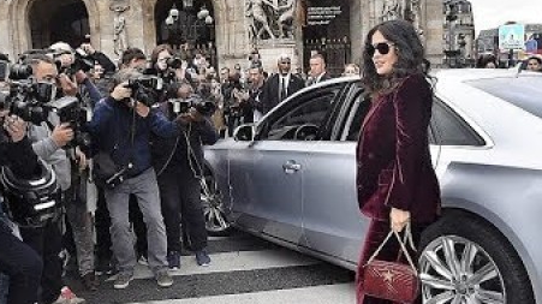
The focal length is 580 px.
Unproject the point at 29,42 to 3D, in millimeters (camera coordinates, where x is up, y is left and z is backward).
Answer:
(4913, 10853, -25652)

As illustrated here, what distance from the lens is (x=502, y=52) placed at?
15.7 meters

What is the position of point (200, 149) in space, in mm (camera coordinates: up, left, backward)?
(23, 675, -5482)

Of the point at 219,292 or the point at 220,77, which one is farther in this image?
the point at 220,77

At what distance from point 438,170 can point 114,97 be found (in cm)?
247

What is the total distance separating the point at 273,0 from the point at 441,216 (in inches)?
863

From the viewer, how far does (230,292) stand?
4.51m

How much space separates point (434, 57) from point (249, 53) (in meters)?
10.1

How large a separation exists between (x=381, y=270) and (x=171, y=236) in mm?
2817

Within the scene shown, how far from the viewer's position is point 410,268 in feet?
9.02

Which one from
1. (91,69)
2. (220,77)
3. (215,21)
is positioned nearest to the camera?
(91,69)

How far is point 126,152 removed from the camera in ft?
15.0

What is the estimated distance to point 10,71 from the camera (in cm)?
328

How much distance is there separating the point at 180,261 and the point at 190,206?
0.54 m

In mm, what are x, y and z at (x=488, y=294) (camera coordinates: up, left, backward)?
(-766, -1165, -3139)

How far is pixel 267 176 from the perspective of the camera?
5002 mm

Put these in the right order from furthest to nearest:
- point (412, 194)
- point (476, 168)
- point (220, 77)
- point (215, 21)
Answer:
1. point (215, 21)
2. point (220, 77)
3. point (476, 168)
4. point (412, 194)

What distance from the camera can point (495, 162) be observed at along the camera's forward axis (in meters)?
3.12

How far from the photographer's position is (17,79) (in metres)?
3.35

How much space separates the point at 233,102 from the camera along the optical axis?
1187 centimetres

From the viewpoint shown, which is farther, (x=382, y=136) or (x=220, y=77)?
(x=220, y=77)

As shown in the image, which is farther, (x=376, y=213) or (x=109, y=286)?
(x=109, y=286)

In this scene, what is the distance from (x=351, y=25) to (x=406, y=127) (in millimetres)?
26135
